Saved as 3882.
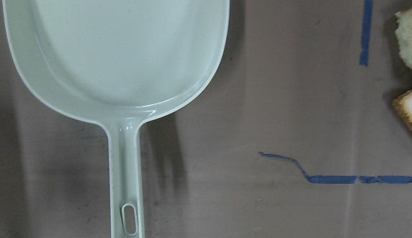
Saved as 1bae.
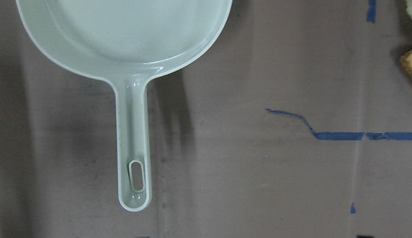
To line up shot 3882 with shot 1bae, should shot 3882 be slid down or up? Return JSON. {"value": "up"}
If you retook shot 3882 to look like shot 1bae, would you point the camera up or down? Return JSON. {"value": "down"}
